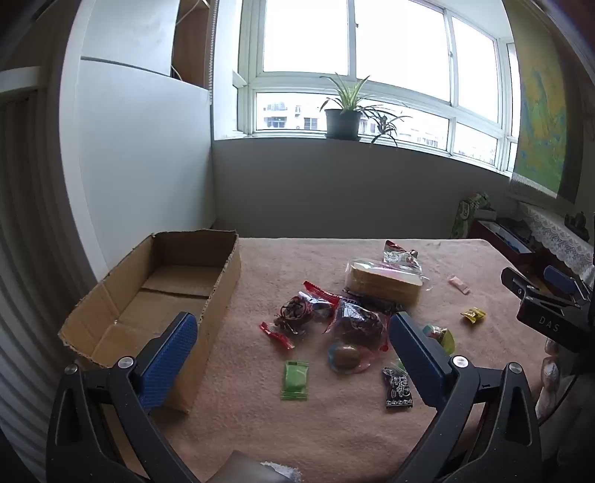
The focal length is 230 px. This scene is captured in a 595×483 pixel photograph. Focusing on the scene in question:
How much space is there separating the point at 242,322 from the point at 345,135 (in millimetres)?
773

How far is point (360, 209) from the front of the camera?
90.3 centimetres

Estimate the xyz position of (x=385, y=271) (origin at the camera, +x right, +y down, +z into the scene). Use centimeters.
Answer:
(11.9, 3.3, 28.0)

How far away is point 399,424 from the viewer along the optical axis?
145mm

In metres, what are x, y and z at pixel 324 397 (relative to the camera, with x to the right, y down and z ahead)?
(0.029, 0.143, 0.182)

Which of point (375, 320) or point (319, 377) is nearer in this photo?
point (319, 377)

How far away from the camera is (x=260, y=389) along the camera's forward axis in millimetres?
188

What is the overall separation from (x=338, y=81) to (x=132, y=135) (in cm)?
146.2

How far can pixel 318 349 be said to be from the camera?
0.770 feet

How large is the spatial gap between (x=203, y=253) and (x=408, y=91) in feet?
5.87

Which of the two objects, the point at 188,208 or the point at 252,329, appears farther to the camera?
the point at 188,208

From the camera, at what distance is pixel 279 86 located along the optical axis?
126.1 cm

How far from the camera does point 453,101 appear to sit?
1.24 metres

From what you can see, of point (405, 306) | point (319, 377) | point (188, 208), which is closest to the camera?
point (319, 377)

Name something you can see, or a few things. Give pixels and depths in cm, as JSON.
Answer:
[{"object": "box", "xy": [148, 297], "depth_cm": 28.7}]

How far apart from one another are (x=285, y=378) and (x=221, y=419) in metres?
0.08

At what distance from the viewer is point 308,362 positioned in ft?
0.72

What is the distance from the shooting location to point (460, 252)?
0.43 metres
